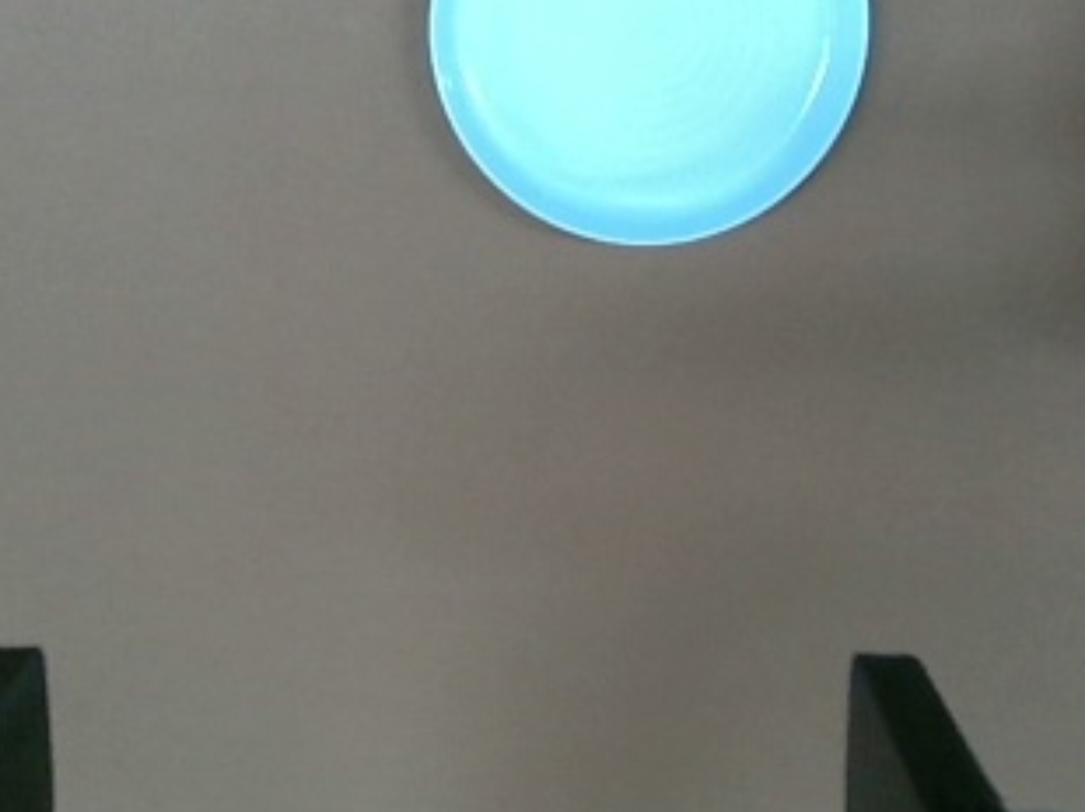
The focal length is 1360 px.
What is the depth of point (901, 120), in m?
0.597
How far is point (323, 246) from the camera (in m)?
0.607
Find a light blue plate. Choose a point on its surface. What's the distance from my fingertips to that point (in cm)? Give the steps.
Where the fingertips would meet: at (447, 731), depth ≈ 16.4 cm
Light blue plate: at (649, 8), depth ≈ 58.5 cm
Forward = object depth - fingertip depth = 58.5 - 16.4 = 42.1 cm
Right of the fingertips ≈ 6.0 cm
Down from the fingertips ≈ -15.2 cm
Total distance = √(forward² + right² + down²) = √(42.1² + 6.0² + (-15.2)²) = 45.2 cm
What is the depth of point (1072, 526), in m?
0.632
